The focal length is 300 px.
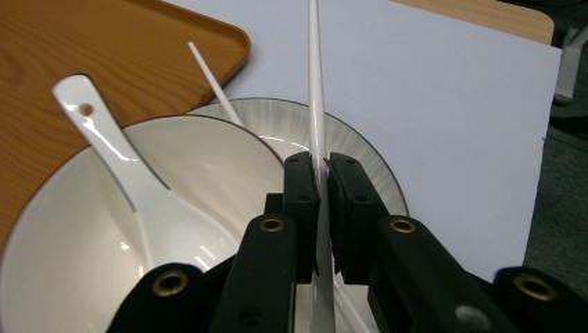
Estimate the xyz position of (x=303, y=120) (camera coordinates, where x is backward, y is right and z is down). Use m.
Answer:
(-0.205, 0.006, -0.031)

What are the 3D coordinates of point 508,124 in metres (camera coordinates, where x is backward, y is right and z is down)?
(-0.232, 0.166, -0.033)

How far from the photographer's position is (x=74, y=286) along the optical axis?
0.13m

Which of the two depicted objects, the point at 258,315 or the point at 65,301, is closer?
the point at 258,315

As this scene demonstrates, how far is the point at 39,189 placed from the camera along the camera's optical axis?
127mm

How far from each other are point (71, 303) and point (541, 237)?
1.00 meters

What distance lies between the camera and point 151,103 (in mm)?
247

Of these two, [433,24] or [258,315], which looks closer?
[258,315]

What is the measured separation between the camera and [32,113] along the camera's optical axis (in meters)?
0.24

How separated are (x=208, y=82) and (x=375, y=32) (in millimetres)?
168

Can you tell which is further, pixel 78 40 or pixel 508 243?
pixel 78 40

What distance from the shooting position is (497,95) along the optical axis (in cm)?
24.7

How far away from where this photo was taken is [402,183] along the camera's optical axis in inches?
8.10

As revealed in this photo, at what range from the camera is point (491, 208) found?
0.20 meters

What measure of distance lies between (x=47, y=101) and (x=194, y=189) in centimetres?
19.2

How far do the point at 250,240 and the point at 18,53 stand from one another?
1.167 ft

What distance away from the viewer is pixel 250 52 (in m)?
0.28

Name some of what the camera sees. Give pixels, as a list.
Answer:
- white chopstick (315, 89)
